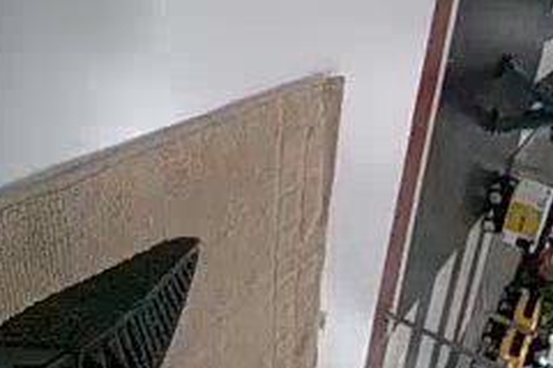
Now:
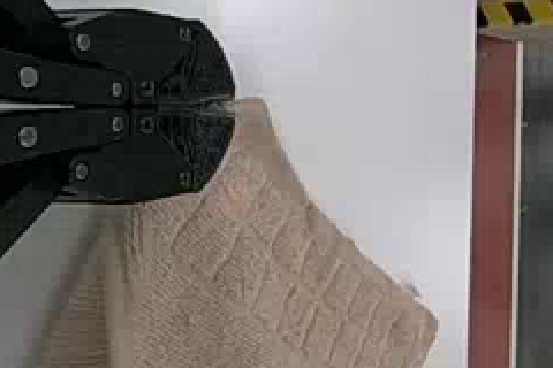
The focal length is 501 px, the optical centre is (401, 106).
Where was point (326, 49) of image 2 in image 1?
out of view
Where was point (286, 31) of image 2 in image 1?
out of view
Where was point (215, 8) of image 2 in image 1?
out of view
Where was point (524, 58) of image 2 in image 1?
out of view
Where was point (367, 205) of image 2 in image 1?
out of view
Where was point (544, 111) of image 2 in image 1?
out of view
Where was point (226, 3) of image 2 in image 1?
out of view
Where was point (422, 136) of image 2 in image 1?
out of view
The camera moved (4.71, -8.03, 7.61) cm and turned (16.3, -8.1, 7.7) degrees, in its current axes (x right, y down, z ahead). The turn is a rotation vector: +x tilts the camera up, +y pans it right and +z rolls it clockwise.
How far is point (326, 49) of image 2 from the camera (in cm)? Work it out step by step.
In image 1: out of view, so can't triangulate
Estimated depth: about 30.5 cm
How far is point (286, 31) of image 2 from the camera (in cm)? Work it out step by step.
In image 1: out of view, so can't triangulate
Estimated depth: about 27.8 cm
